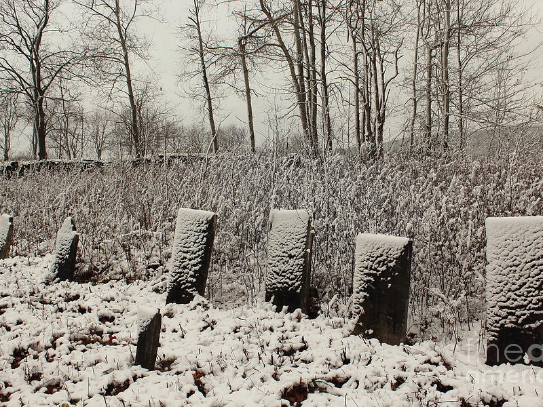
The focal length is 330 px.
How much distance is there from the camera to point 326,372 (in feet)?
6.07

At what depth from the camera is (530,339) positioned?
5.74 feet

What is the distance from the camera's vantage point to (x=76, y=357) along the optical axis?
2.16 m

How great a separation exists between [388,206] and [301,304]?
4.63 ft

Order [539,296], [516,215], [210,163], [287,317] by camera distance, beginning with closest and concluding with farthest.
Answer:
[539,296]
[287,317]
[516,215]
[210,163]

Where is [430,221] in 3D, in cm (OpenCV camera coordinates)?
(146, 17, 299)

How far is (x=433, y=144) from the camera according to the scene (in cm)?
719

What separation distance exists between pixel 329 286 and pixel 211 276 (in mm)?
1129

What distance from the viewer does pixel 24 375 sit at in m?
1.99

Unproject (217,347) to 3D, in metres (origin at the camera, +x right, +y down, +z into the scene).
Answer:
(-0.35, 0.95, 2.19)

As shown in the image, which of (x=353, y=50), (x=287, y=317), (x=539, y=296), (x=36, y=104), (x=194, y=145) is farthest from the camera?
(x=194, y=145)

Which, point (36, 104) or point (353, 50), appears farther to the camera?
point (36, 104)

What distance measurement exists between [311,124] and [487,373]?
25.0 ft

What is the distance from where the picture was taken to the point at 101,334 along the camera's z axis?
2.50m

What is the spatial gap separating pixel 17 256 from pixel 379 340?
15.0 feet

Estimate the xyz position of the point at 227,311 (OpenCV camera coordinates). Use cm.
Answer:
(-36, 88, 273)

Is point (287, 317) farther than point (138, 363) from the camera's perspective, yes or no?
Yes

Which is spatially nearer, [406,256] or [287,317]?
[406,256]

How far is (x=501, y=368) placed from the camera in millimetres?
1761

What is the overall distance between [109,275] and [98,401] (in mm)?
2140

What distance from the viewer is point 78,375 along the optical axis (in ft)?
6.45

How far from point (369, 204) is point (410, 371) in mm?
1674

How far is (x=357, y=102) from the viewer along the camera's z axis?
8.57m
